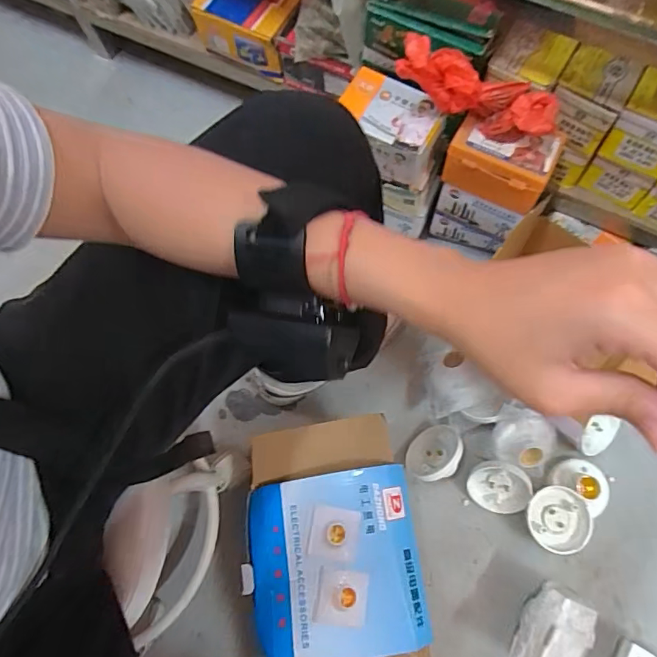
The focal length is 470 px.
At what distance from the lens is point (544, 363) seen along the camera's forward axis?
0.531ft

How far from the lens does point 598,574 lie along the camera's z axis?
557 mm

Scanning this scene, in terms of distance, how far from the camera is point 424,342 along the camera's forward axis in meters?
0.666

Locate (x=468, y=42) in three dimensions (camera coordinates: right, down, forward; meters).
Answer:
(0.158, -0.315, 0.516)

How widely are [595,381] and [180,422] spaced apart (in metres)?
0.349

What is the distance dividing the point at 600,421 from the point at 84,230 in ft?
2.013

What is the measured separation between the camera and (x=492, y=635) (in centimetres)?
53.7

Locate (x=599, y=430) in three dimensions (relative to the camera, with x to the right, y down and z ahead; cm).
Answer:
(36.4, 13.7, 58.6)

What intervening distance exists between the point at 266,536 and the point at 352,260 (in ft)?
1.339

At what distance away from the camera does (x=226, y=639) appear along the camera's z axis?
0.566 m

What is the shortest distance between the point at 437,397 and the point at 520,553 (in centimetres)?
22.4

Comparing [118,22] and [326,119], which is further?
[118,22]

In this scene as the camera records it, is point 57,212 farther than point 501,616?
No

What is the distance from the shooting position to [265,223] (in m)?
0.218

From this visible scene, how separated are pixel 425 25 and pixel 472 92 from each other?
0.096 meters

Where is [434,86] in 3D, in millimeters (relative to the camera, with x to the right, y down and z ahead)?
(122, -271, 526)

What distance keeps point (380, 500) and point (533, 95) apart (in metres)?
0.482

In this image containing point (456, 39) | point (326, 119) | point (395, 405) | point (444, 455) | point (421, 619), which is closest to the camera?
point (326, 119)

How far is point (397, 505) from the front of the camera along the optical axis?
1.648ft

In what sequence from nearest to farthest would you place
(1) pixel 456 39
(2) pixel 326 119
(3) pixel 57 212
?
1. (3) pixel 57 212
2. (2) pixel 326 119
3. (1) pixel 456 39

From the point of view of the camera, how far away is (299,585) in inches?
18.97

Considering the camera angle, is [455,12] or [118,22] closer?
[455,12]

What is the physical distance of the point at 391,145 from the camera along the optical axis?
0.556 meters
